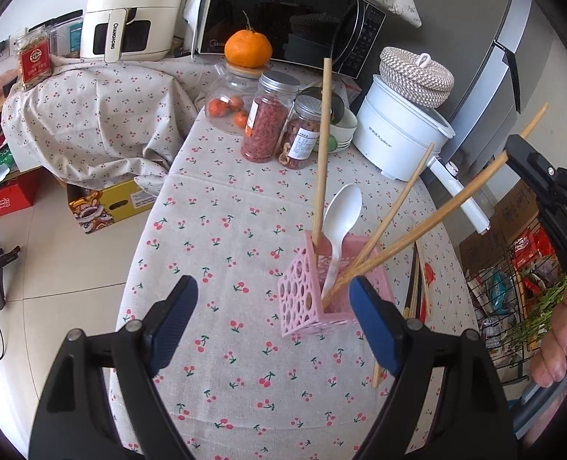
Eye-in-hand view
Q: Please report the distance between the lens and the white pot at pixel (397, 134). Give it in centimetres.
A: About 39.1 cm.
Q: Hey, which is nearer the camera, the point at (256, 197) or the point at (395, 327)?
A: The point at (395, 327).
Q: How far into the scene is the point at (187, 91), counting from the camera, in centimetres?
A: About 41.7 cm.
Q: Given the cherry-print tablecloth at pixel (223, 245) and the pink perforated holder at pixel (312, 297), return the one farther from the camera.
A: The cherry-print tablecloth.
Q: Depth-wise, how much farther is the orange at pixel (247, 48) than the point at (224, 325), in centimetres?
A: About 5.9 cm.
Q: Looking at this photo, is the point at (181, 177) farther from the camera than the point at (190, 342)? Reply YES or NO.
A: YES.
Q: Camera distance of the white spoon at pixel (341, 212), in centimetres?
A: About 17.9 cm.
